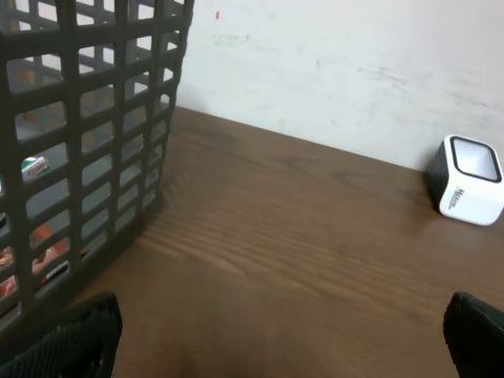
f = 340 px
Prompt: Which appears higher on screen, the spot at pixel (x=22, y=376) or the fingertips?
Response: The fingertips

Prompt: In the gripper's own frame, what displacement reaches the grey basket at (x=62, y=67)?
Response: 3.9 inches left, 2.1 inches up, 3.6 inches forward

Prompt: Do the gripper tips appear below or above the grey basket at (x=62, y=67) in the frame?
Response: Below

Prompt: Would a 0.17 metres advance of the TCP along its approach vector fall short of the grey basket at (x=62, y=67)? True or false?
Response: False

